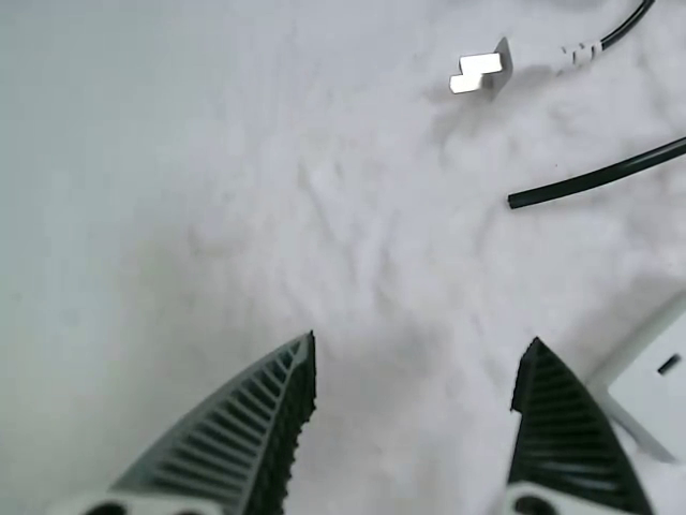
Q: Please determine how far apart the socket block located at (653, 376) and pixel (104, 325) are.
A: Roughly 0.180 m.
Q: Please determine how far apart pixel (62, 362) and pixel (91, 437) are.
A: Roughly 0.031 m.
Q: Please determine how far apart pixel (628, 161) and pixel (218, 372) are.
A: Roughly 0.147 m.
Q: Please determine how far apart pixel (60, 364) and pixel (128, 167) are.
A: Roughly 0.080 m.
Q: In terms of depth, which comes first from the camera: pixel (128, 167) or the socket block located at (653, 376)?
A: The socket block located at (653, 376) is closest.
